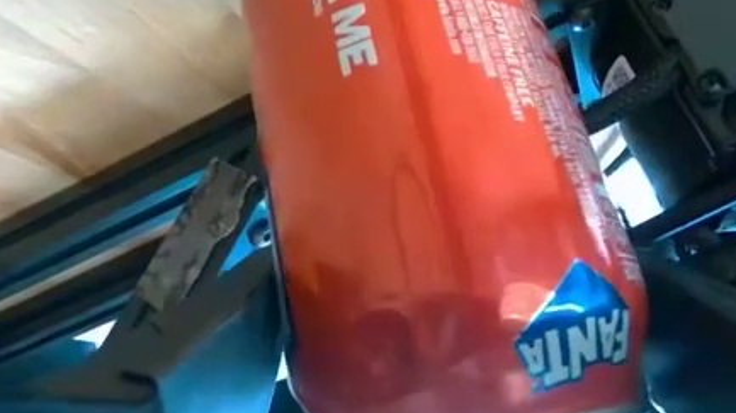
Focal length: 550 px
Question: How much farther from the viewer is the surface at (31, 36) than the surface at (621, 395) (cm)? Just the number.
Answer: 7.4

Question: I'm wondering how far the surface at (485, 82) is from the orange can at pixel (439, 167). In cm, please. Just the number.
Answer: 1.7

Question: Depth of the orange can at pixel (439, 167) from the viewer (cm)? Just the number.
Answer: 8.1

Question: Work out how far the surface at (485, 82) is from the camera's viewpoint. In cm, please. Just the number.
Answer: 8.7

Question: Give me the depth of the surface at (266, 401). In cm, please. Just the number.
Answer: 8.9

